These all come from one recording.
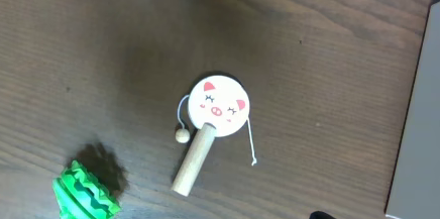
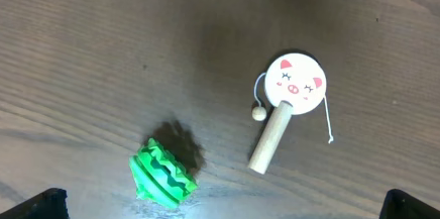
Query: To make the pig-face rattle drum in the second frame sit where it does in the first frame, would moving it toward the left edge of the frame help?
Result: yes
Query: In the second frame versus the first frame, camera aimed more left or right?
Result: left
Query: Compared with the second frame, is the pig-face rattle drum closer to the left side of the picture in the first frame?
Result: yes
